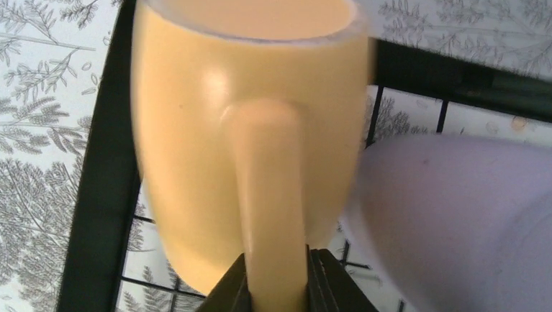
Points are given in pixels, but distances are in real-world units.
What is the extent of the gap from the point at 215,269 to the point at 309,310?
0.036 m

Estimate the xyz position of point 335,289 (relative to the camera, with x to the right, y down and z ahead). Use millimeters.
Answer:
(13, 29, 66)

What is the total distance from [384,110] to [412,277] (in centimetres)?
12.7

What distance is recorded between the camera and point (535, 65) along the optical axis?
0.639ft

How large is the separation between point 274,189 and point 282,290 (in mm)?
24

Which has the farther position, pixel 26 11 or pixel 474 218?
pixel 26 11

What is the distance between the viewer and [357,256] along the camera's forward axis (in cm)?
19.6

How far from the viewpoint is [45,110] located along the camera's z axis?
0.200m

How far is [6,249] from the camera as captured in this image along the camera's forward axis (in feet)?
0.658

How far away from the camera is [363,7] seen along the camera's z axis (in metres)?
0.197

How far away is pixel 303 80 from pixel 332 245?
0.144m

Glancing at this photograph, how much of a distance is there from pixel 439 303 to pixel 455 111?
15.2 centimetres

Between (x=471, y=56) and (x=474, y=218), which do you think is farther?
(x=471, y=56)

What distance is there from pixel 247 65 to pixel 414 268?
7.5 cm

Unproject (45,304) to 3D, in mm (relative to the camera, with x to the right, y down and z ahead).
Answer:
(-149, 96, 200)

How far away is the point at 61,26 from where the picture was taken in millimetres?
200

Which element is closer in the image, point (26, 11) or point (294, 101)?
point (294, 101)

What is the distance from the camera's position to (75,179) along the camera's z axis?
0.656ft

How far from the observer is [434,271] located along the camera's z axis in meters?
0.081

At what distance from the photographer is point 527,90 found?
128mm

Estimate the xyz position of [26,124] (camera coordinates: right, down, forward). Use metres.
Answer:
(-0.160, -0.020, 0.200)
